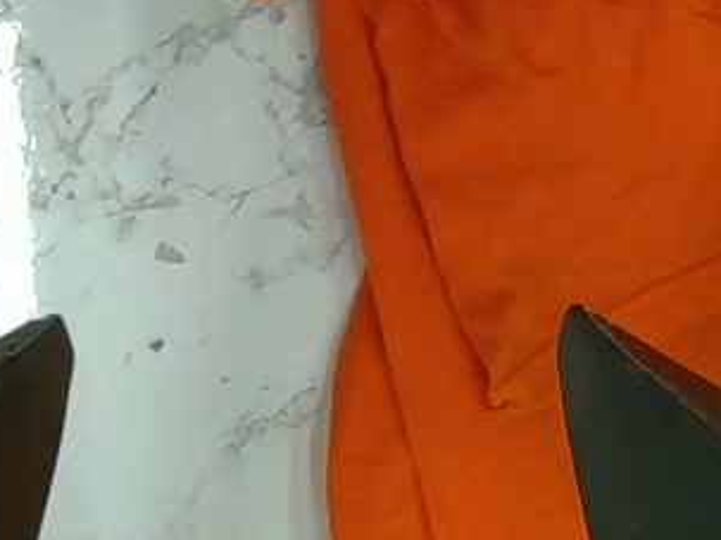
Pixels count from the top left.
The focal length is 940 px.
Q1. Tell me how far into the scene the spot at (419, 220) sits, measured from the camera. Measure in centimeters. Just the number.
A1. 31.5

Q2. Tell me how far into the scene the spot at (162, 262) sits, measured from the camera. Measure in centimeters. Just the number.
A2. 31.8

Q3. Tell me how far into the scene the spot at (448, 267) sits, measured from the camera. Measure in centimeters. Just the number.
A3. 31.8

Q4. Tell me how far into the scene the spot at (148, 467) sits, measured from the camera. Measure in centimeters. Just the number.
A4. 33.9

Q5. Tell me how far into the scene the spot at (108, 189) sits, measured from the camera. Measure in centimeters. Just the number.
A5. 30.6

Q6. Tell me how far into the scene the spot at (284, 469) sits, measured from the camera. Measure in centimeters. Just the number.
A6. 35.1

